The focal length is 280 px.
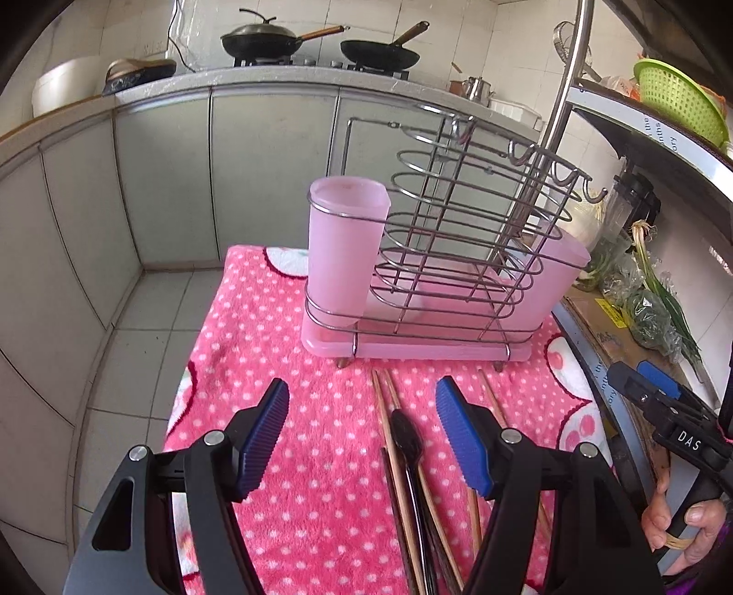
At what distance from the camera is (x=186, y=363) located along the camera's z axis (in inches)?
28.84

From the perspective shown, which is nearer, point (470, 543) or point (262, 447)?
point (262, 447)

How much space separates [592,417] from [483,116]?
96.8cm

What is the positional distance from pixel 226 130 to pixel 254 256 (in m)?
0.632

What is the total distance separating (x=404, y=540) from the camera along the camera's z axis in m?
0.166

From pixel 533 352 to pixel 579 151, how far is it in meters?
0.867

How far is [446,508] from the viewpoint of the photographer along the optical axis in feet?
0.626

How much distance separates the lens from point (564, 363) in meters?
0.334

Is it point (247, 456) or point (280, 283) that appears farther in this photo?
point (280, 283)

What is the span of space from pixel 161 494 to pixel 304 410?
0.187 meters

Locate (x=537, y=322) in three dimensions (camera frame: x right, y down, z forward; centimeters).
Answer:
(21.2, 1.5, 29.9)

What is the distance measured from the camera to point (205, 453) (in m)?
0.063

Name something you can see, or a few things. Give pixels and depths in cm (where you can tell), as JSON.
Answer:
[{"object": "dark spoon", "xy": [406, 440], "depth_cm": 22.9}, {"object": "wire utensil rack", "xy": [458, 238]}, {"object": "tall pink cup", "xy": [344, 247]}]

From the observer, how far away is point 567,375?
1.045ft

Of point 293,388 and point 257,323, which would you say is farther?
point 257,323

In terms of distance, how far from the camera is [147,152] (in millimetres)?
609

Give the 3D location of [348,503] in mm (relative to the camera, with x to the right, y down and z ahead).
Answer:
(-12, 153, 186)

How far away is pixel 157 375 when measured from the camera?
67.4 centimetres
